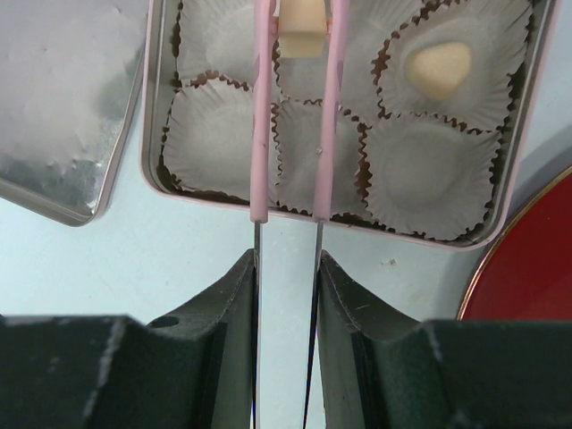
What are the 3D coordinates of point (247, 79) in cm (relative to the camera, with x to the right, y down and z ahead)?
(-2.6, -8.4, 21.4)

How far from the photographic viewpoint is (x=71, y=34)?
0.234 metres

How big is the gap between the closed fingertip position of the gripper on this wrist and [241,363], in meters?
0.069

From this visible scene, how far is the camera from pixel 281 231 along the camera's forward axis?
0.230 meters

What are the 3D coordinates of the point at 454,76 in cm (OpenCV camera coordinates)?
(8.7, -7.4, 18.2)

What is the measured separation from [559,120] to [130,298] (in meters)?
0.299

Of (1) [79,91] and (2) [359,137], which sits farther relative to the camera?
(1) [79,91]

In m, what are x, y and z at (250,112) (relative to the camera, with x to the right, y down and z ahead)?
(-0.024, -0.065, 0.216)

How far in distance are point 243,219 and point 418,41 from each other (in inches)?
5.70

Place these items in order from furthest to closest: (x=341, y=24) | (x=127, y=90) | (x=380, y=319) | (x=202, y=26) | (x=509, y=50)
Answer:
(x=127, y=90), (x=202, y=26), (x=509, y=50), (x=341, y=24), (x=380, y=319)

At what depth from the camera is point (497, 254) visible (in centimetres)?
19.4

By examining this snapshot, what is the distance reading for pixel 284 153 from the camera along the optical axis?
0.651 ft

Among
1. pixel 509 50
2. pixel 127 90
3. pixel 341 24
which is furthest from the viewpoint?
pixel 127 90

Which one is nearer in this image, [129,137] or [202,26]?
[202,26]

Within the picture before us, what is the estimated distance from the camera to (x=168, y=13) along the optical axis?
0.607ft

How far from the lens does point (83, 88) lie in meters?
0.238

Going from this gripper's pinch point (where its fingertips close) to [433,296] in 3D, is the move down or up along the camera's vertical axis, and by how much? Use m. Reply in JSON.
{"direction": "down", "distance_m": 0.033}

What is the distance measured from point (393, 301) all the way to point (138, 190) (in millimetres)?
189

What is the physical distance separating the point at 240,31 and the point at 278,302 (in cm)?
17.4

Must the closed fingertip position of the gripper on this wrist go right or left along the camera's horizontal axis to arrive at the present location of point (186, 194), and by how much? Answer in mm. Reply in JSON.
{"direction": "left", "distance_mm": 54}

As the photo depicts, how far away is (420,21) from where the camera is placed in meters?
0.168

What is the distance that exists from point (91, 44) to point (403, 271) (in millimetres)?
255

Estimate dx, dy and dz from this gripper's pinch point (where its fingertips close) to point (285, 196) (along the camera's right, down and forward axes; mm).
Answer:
(-1, -28, 49)

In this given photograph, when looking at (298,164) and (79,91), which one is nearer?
(298,164)

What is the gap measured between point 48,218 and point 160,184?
0.130 m

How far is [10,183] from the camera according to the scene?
10.18 inches

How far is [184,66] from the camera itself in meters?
0.205
